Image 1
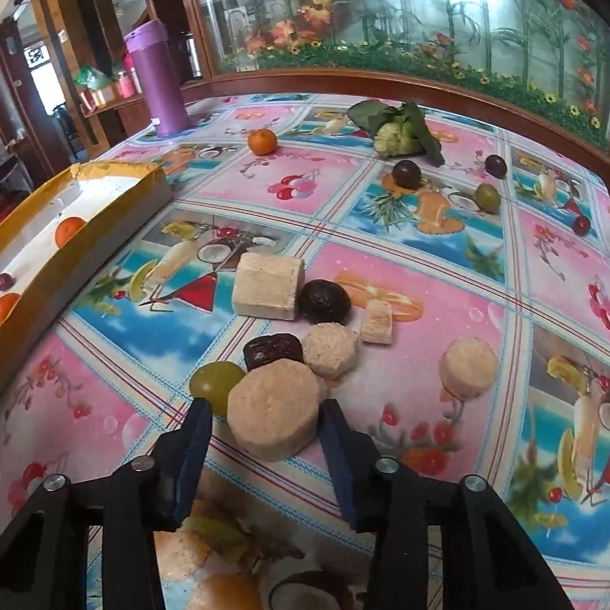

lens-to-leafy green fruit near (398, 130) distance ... 234 mm
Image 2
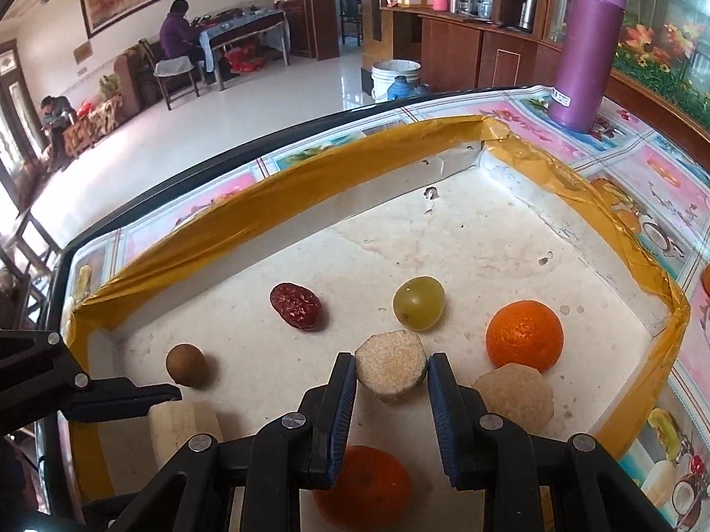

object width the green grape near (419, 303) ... 25 mm
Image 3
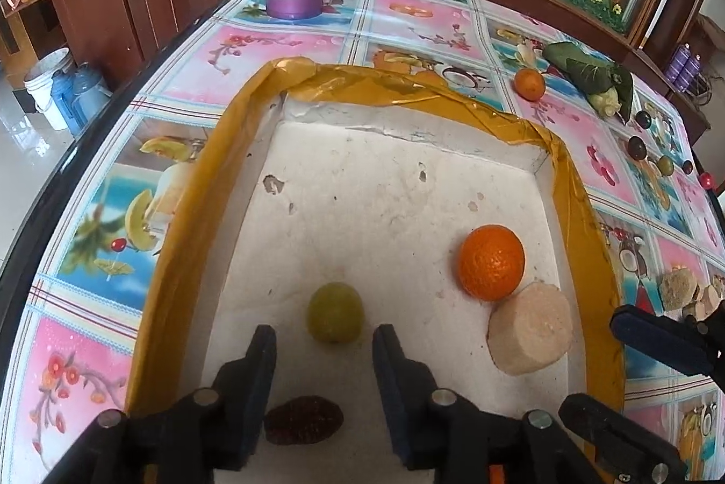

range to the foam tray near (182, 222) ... 105 mm
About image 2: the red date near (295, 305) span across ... 19 mm
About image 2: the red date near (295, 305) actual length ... 30 mm
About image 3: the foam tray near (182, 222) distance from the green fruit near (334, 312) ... 69 mm
